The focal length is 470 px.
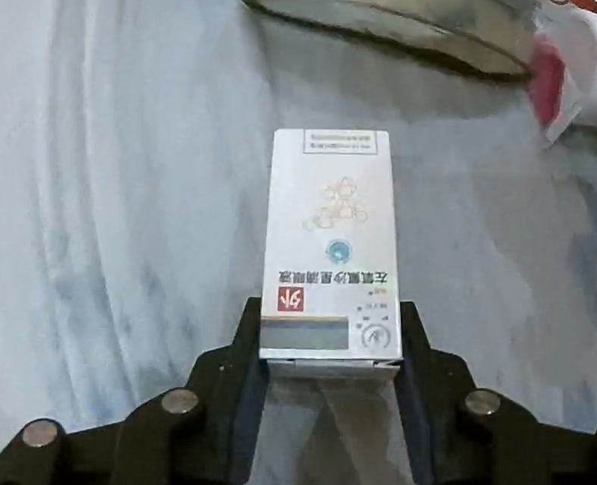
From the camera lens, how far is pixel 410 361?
0.095 m

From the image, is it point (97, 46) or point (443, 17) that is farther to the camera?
point (97, 46)

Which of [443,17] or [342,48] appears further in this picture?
[342,48]

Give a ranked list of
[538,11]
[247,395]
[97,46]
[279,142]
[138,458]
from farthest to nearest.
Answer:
1. [538,11]
2. [97,46]
3. [279,142]
4. [247,395]
5. [138,458]

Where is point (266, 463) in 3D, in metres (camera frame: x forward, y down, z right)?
(0.117, 0.060, -0.009)

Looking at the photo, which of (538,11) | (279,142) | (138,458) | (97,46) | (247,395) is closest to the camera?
(138,458)

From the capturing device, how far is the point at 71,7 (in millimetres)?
154

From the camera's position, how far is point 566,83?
5.81 inches

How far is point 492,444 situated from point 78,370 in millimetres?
105

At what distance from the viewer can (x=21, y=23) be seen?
150 millimetres

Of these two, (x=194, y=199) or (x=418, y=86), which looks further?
(x=418, y=86)

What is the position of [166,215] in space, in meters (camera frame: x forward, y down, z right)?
(0.134, -0.007, -0.039)

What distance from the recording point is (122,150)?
0.454 feet

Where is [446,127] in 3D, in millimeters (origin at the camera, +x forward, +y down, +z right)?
(157, -41, 53)

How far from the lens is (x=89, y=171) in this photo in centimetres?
13.5

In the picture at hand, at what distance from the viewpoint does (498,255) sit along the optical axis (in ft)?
0.473

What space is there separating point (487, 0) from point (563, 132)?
71 millimetres

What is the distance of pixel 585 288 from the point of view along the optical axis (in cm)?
14.5

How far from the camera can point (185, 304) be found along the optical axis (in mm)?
127

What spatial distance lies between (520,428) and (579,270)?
0.102 meters

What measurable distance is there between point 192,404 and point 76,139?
0.329 ft

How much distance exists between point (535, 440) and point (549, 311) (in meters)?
0.088

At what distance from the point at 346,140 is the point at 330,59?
0.192 feet
